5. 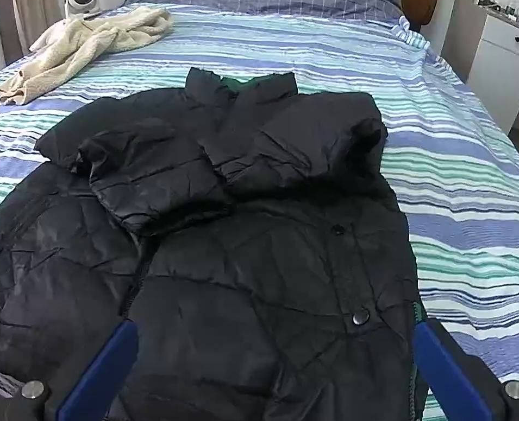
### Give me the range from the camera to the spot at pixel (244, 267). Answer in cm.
The distance between the lens and the spot at pixel (244, 267) is 30.0 cm.

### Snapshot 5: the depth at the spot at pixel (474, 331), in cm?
The spot at pixel (474, 331) sits 29.2 cm from the camera.

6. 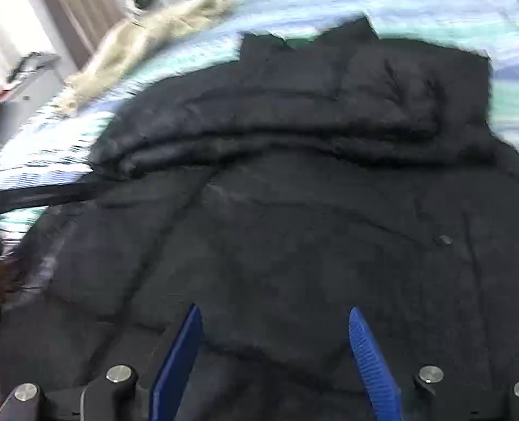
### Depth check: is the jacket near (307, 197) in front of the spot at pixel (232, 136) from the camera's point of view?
Yes

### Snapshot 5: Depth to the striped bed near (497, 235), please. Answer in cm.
The image puts the striped bed near (497, 235) at a depth of 40.3 cm.

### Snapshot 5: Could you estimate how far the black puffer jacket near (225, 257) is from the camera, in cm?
The estimated depth of the black puffer jacket near (225, 257) from the camera is 30.8 cm.

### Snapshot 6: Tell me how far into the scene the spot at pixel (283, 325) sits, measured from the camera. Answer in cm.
Measured from the camera, the spot at pixel (283, 325) is 16.3 cm away.

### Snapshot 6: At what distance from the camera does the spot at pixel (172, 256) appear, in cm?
The image puts the spot at pixel (172, 256) at a depth of 22.6 cm.

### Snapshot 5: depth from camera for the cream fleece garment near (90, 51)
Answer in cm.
Measured from the camera, the cream fleece garment near (90, 51) is 76.5 cm away.

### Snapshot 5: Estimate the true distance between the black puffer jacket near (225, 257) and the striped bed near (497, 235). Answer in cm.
The segment joining the black puffer jacket near (225, 257) and the striped bed near (497, 235) has a length of 39.5 cm.

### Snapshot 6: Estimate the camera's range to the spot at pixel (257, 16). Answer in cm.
The range from the camera to the spot at pixel (257, 16) is 80.5 cm.

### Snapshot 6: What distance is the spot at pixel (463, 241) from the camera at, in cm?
Measured from the camera, the spot at pixel (463, 241) is 17.3 cm away.

